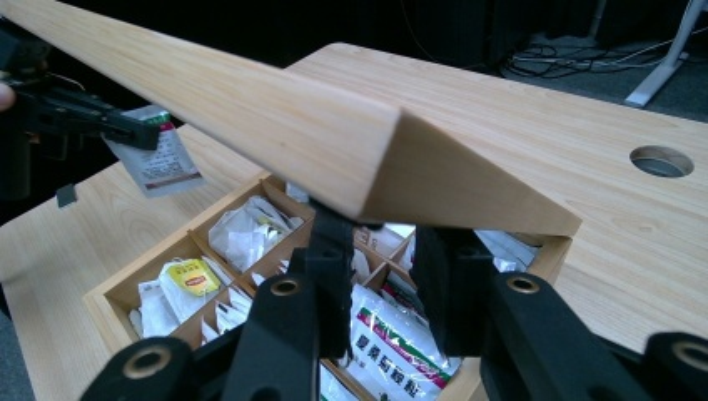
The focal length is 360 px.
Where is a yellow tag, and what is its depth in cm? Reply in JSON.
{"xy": [191, 273], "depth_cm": 25.8}
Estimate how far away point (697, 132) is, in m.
0.367
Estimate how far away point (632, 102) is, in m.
1.406
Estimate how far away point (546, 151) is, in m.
0.381
